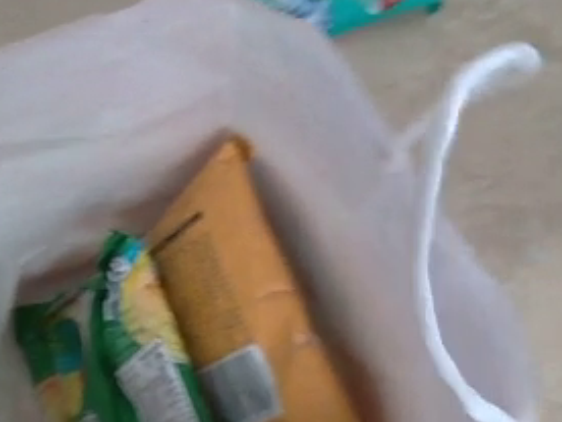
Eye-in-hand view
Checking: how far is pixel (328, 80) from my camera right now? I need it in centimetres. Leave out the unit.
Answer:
25.0
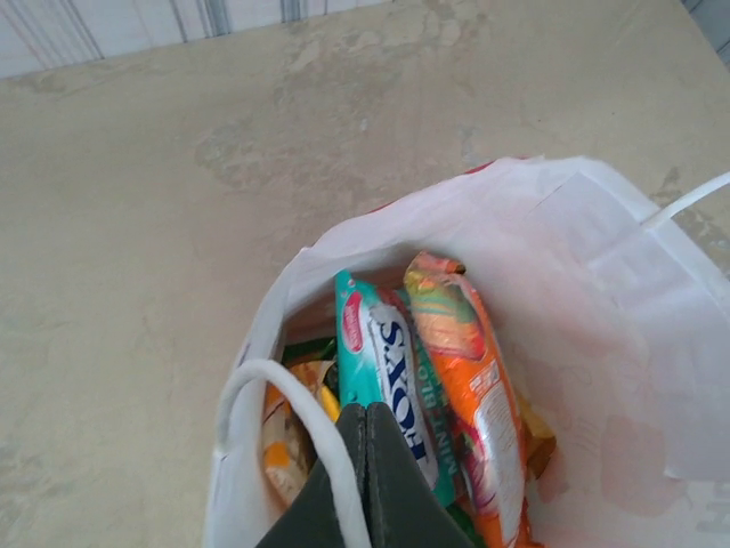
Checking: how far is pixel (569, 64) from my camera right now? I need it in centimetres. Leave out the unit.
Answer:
53.4
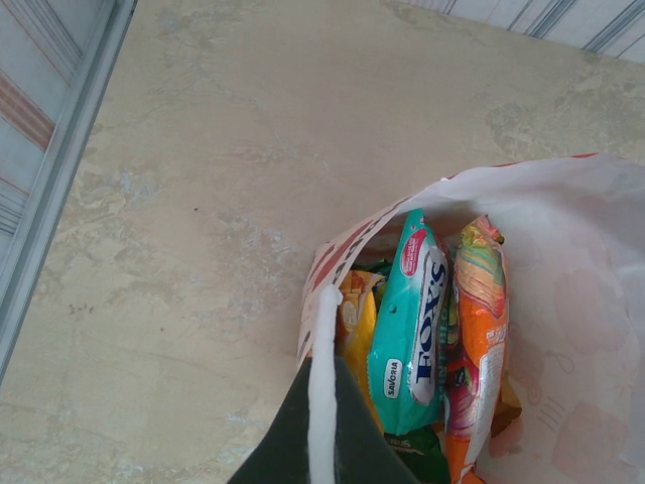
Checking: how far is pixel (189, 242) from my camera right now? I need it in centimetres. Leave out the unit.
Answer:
40.6
